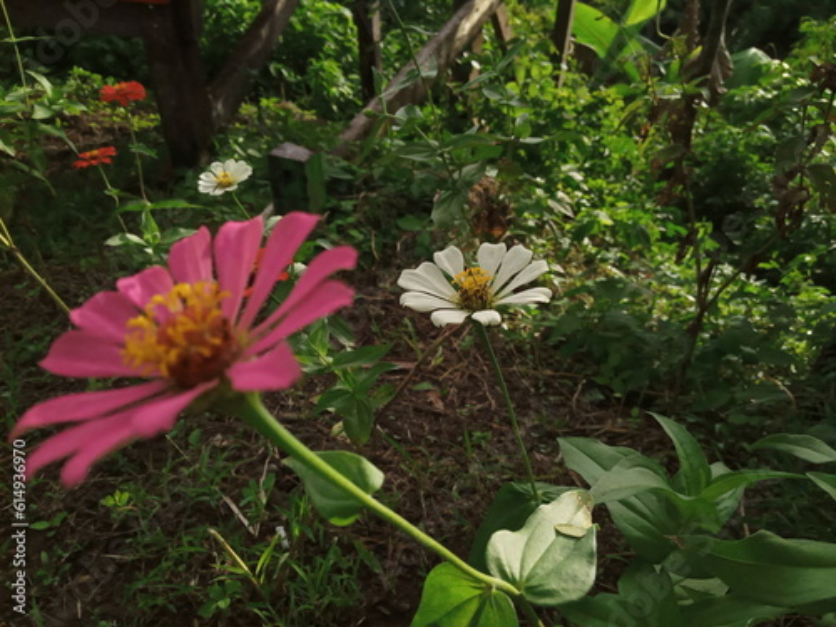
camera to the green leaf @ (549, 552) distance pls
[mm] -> 242 millimetres
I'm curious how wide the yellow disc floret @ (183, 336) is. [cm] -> 2.1 centimetres
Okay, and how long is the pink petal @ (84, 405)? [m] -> 0.027 metres
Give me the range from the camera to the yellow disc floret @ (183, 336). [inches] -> 7.4 inches
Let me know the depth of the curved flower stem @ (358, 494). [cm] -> 19.3 centimetres
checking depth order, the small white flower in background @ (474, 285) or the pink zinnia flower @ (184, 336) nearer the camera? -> The pink zinnia flower
